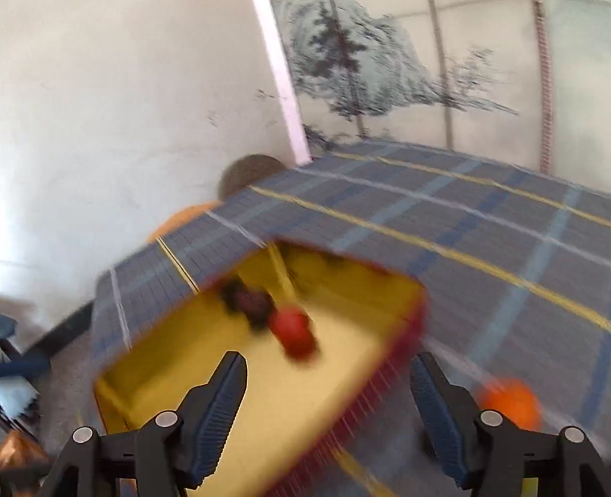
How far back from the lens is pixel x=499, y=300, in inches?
9 in.
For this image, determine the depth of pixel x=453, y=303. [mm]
247 mm.
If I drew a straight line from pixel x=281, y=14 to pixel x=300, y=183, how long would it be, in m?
1.43 m.
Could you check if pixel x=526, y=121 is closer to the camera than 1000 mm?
Yes.
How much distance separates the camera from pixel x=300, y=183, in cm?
59 cm.
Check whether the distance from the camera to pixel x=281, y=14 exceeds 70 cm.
Yes.
